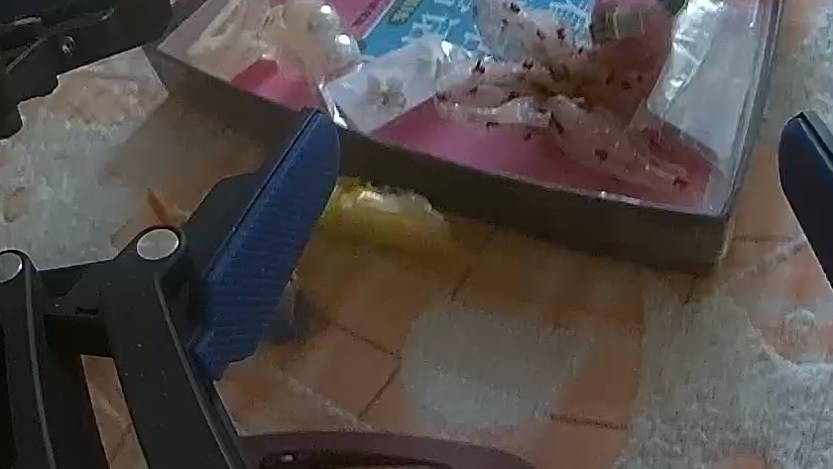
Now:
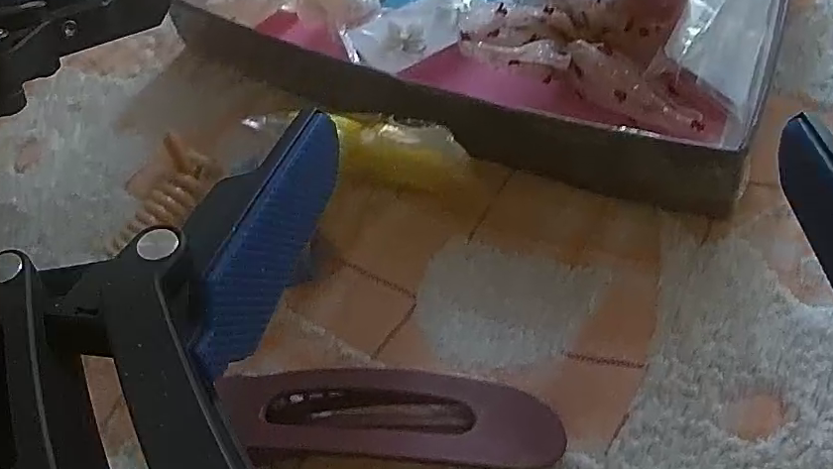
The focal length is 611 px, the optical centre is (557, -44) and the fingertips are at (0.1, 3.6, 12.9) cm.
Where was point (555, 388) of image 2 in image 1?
[539, 449]
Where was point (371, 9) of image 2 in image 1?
[350, 60]
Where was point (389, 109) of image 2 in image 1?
[367, 173]
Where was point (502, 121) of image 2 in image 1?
[481, 184]
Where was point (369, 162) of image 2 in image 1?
[349, 226]
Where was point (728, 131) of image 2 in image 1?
[711, 187]
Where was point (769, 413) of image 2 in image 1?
out of view
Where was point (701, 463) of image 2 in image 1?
out of view
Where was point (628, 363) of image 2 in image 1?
[611, 425]
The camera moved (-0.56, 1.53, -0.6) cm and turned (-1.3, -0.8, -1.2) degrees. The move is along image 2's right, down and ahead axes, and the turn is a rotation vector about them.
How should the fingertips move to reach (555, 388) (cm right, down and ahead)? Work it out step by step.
Match in image 1: (539, 449)
Lens distortion: too large to triangulate
Depth by eye ≈ 14.2 cm
Right of the camera ≈ -0.1 cm
Down from the camera ≈ 12.3 cm
From the fingertips = (right, down, depth) - fingertips = (-0.1, 12.3, 14.2) - (0.1, 3.6, 12.9) = (-0.2, 8.7, 1.3) cm
Between the fingers? no
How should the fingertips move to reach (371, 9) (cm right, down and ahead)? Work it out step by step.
Match in image 1: (350, 60)
Lens distortion: too large to triangulate
Depth by eye ≈ 28.3 cm
Right of the camera ≈ -8.9 cm
Down from the camera ≈ 2.5 cm
From the fingertips = (right, down, depth) - fingertips = (-8.9, 2.5, 28.3) - (0.1, 3.6, 12.9) = (-9.0, -1.1, 15.4) cm
Between the fingers? no
